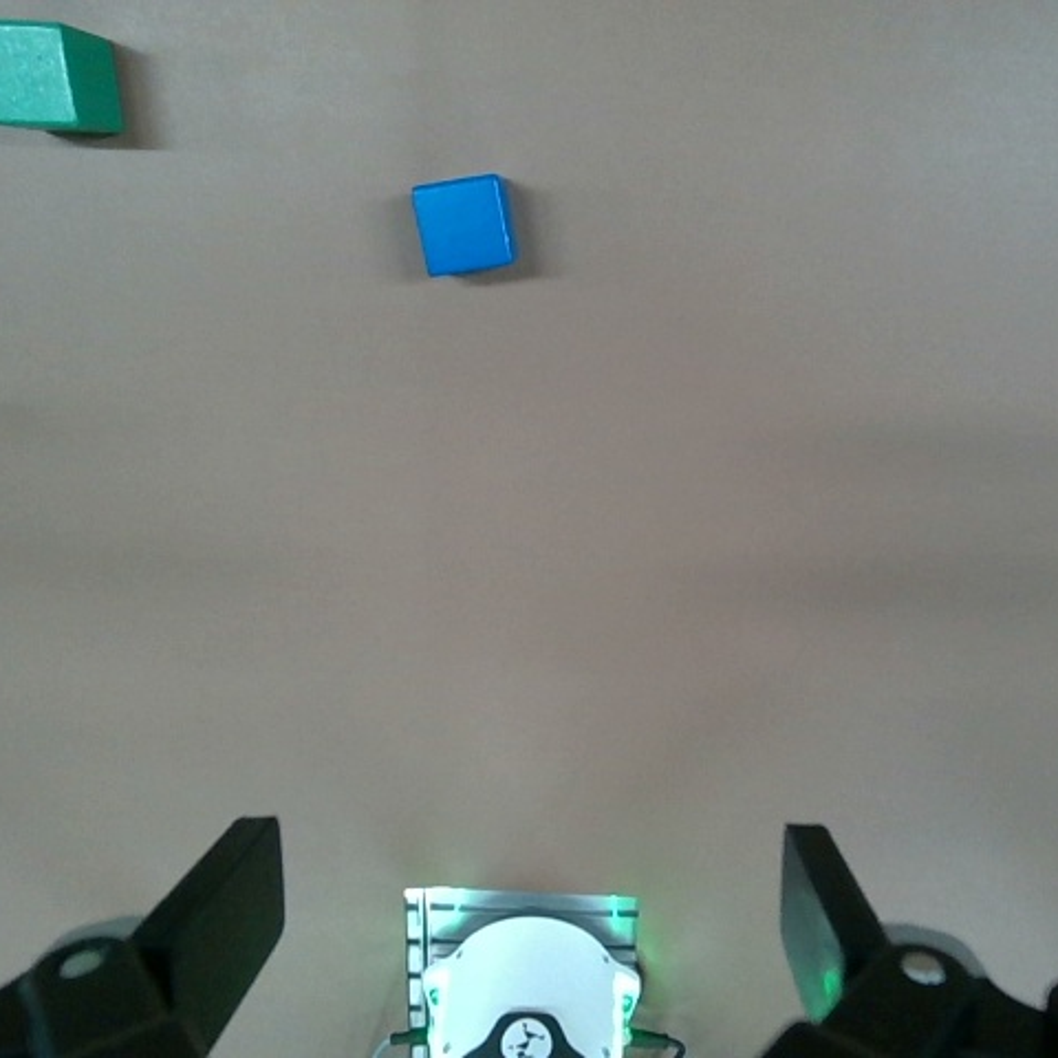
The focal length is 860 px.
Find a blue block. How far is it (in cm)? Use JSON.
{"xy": [463, 214], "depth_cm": 47.7}
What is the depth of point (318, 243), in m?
0.524
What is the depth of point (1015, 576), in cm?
60.8
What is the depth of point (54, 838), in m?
0.678
